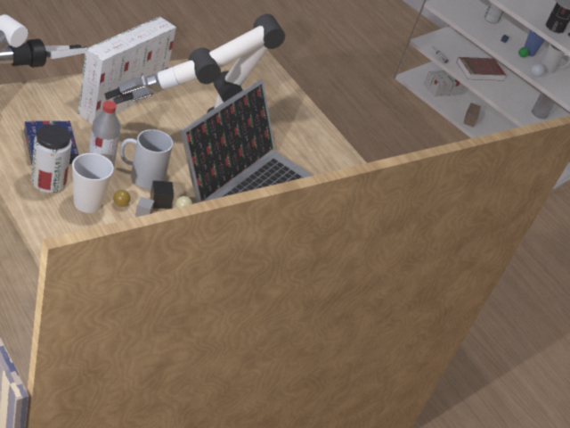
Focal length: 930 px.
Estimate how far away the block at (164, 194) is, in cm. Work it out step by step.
Actual size ≈ 5.5 cm
Edge pixels: (150, 194), (174, 195)
Size in the image = √((174 - 150)² + (195 - 194)²) = 24 px
Distance from the camera = focal length × actual size / size in the image = 930 × 5.5 / 24 = 213.1 cm
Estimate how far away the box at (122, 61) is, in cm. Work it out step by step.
Actual size ≈ 29.6 cm
Edge pixels: (80, 93), (172, 25)
Size in the image = √((172 - 80)² + (93 - 25)²) = 114 px
Distance from the camera = focal length × actual size / size in the image = 930 × 29.6 / 114 = 241.5 cm
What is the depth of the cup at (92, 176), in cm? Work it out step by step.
Actual size ≈ 13.1 cm
Edge pixels: (92, 153), (92, 211)
Size in the image = 211 - 153 = 58 px
Distance from the camera = focal length × actual size / size in the image = 930 × 13.1 / 58 = 210.1 cm
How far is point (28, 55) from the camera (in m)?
2.320
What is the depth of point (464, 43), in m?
3.971
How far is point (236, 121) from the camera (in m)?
2.276
